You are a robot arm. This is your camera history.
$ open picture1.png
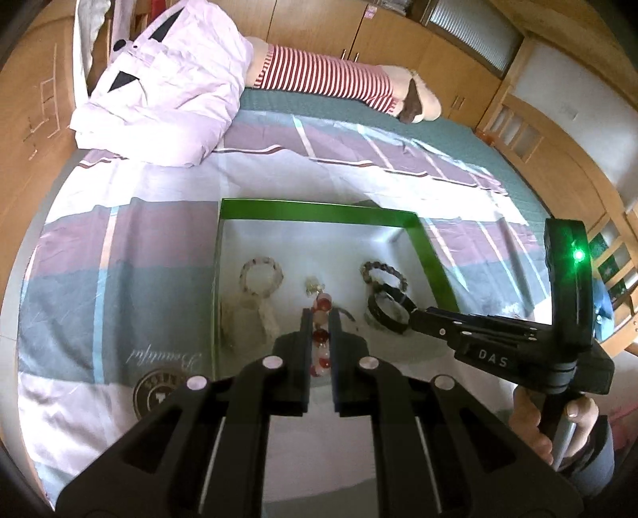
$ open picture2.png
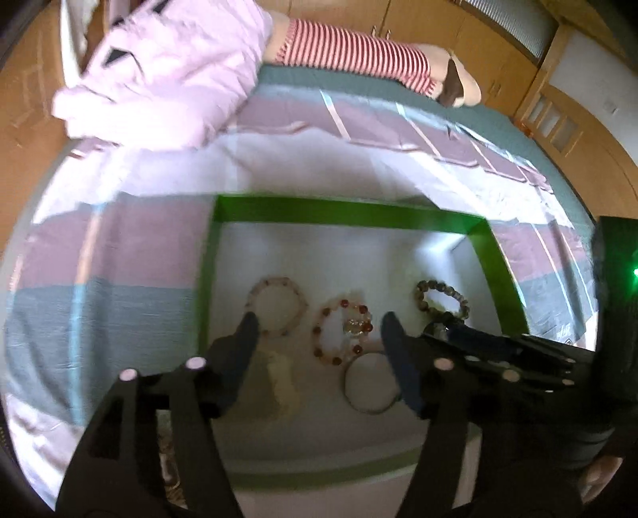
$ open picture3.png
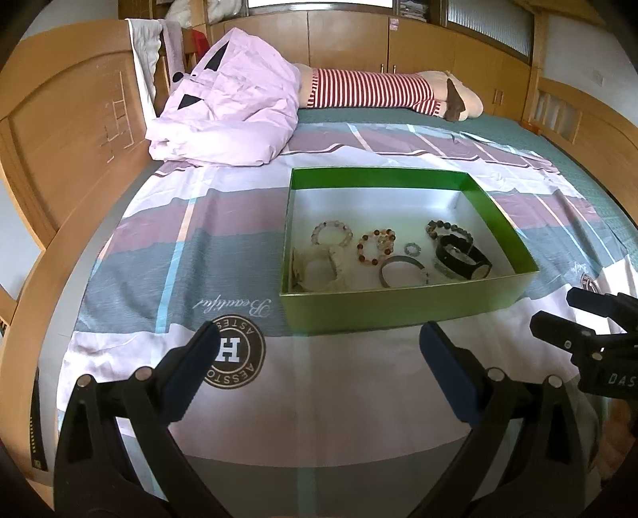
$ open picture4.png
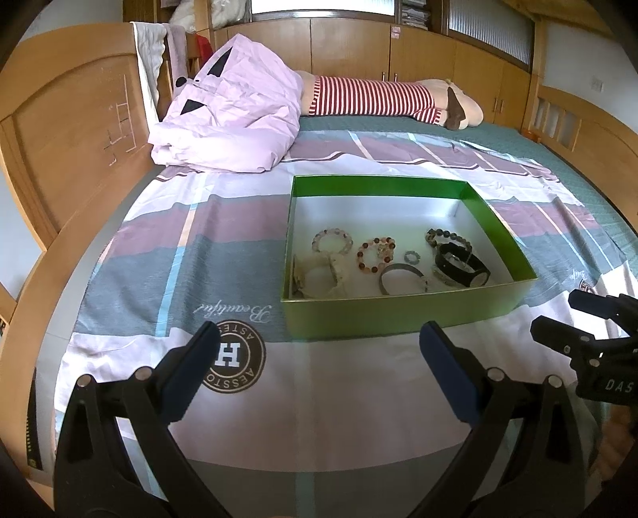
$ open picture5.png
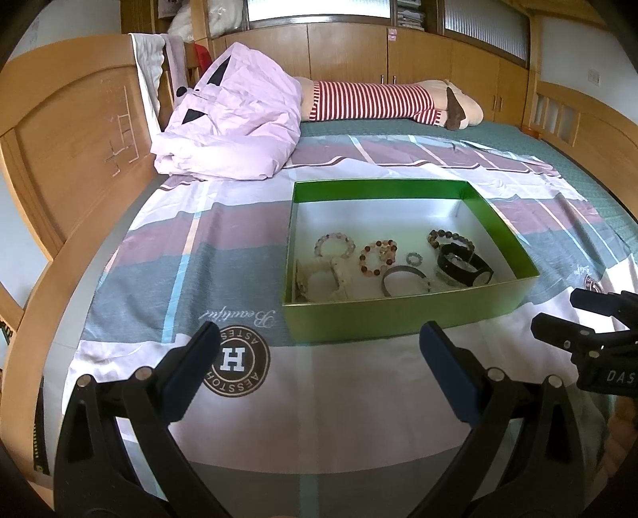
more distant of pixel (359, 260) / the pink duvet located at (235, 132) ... pink duvet located at (235, 132)
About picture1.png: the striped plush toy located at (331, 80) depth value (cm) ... 74.1
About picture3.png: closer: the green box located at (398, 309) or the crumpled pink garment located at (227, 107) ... green box
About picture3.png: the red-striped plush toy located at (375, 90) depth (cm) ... 80.0
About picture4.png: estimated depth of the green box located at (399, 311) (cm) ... 20.5
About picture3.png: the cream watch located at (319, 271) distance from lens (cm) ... 29.1
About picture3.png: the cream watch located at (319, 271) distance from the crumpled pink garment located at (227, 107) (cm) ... 46.0
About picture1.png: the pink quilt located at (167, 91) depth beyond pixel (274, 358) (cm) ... 25.2
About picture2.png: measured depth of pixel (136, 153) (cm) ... 28.6
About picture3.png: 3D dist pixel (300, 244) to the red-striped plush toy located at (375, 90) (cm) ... 83.4
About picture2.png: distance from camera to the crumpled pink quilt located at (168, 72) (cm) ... 26.1
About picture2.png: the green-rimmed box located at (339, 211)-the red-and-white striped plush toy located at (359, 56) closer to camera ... green-rimmed box
